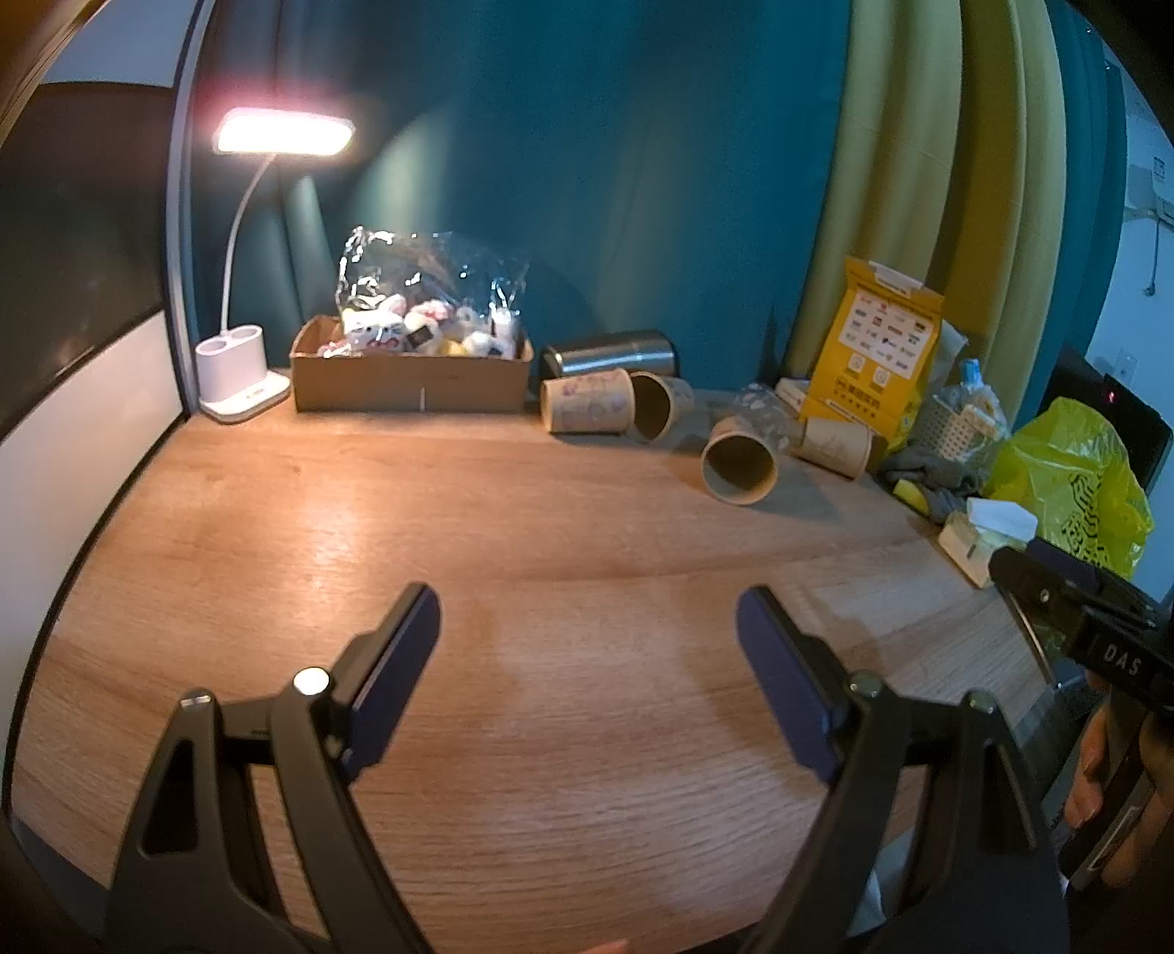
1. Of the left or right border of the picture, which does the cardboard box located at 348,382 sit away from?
right
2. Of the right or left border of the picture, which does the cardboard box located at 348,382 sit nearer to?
left
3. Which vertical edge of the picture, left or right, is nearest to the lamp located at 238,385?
left
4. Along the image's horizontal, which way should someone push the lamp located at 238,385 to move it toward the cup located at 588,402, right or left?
right
